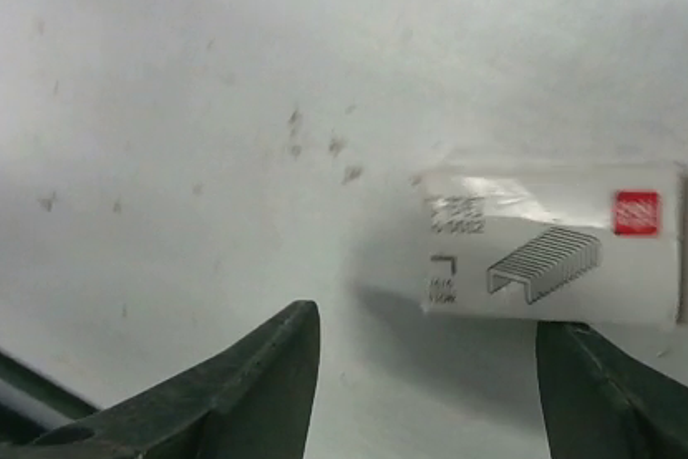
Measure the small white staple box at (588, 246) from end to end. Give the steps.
Actual size ~ 5.0 cm
Edge pixels: (430, 246), (685, 246)
Size in pixels = 685 - 430 = 255 px
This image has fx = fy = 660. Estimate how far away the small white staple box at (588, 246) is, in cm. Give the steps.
Distance = focal length * actual size / size in pixels = 660 * 5.0 / 255 = 12.9 cm
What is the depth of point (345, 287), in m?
0.166
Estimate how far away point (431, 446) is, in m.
0.174
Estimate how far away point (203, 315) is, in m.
0.186
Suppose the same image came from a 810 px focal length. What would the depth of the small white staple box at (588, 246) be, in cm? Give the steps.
Distance = focal length * actual size / size in pixels = 810 * 5.0 / 255 = 15.9 cm
